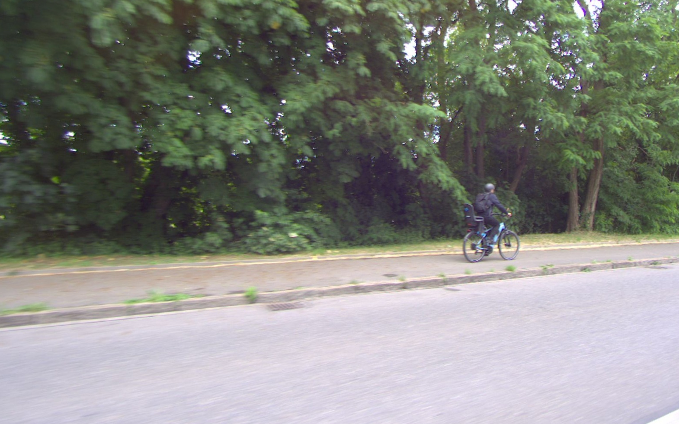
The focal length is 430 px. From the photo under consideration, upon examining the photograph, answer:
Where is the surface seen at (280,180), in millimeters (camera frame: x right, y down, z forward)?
(-1562, -831, 11458)

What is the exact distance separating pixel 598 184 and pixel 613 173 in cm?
231

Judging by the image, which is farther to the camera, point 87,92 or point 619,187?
point 619,187

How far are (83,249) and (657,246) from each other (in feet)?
55.7

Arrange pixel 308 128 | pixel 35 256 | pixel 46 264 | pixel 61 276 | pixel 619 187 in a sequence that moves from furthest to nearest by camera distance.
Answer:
pixel 619 187
pixel 308 128
pixel 35 256
pixel 46 264
pixel 61 276

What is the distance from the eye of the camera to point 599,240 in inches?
589

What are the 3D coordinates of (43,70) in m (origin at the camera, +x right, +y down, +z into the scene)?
(-4.57, -2.11, 6.67)

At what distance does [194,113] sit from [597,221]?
55.6 ft

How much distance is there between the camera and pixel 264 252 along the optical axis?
31.6 feet

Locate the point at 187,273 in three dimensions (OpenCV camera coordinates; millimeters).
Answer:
(-2620, 1017, 7469)

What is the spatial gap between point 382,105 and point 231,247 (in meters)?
5.05

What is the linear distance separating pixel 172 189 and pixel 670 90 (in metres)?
15.9

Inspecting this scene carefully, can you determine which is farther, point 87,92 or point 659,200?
point 659,200

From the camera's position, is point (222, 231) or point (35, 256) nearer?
point (35, 256)

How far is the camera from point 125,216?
11.5 m

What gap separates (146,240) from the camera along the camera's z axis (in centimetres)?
1101

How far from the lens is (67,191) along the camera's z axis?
31.2ft

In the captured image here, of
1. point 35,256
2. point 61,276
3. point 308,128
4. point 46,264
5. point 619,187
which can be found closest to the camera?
point 61,276

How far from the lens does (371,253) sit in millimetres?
10124

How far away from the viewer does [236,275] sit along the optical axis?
740 cm

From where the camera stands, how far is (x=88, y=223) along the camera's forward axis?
35.1 ft

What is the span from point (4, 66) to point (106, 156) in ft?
10.7

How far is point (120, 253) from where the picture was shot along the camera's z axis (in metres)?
9.12
